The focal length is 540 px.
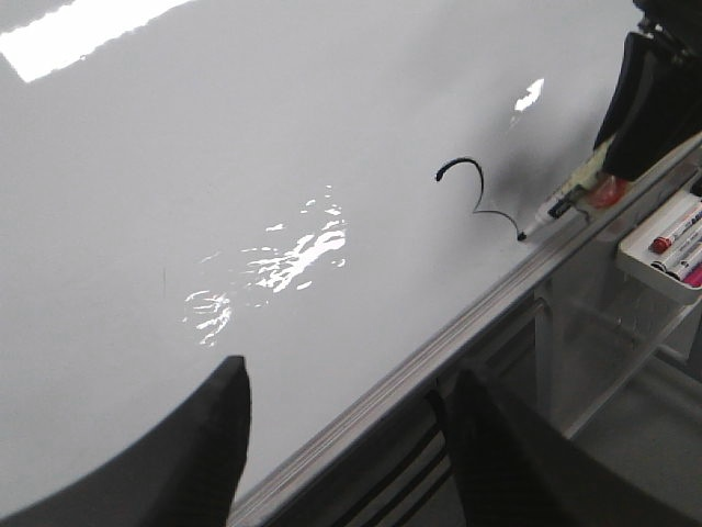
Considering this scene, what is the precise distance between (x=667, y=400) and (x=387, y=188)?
3.470 feet

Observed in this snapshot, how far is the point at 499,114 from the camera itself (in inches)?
14.98

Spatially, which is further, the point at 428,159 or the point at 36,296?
the point at 428,159

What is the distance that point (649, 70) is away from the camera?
11.41 inches

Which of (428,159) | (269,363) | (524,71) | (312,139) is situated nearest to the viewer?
(269,363)

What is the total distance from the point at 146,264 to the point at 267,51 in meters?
0.146

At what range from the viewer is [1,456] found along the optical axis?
26.8 cm

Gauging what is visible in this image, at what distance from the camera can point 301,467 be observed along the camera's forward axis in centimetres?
31.0

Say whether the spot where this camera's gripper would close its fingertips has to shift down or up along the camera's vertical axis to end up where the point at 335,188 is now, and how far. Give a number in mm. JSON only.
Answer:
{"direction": "up", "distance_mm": 66}

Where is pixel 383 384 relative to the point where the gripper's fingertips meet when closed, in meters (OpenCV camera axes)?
(0.020, 0.055, 0.218)

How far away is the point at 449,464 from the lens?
0.501m

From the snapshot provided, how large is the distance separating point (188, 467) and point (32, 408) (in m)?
0.251

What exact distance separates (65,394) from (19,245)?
0.080m

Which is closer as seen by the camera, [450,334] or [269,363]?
[269,363]

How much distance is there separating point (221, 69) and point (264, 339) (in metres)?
0.161

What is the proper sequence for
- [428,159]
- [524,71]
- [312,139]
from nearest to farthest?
[312,139] < [428,159] < [524,71]

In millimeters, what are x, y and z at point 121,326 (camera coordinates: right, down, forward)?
(-123, 45, 291)

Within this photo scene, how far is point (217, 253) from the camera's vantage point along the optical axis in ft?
1.022

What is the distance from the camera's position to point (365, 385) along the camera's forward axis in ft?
1.089

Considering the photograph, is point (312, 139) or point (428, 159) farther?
point (428, 159)

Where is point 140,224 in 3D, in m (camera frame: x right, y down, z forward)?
(-0.116, -0.009, 0.300)

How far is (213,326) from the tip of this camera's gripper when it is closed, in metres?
0.206

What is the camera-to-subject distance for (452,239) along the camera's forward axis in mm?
362

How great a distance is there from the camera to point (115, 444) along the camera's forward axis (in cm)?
28.5

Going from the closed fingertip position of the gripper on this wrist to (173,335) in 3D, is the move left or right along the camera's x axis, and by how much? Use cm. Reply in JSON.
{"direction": "left", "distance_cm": 9.8}

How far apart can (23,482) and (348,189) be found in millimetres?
232

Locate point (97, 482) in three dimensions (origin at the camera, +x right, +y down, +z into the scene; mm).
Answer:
(-32, 30, 68)
